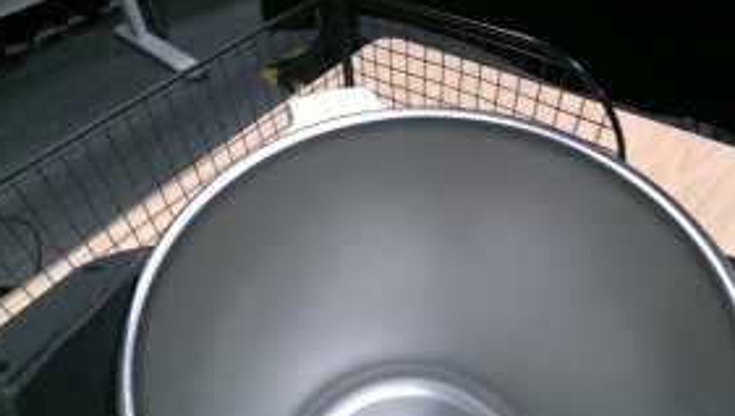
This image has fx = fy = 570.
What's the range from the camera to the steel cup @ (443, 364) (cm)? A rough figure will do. 11 centimeters
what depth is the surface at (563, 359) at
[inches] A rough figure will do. 4 inches
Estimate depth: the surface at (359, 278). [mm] 105 millimeters
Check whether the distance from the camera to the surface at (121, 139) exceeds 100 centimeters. yes
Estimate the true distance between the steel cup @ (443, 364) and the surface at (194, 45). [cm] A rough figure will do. 211 centimeters
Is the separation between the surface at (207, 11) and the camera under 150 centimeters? no
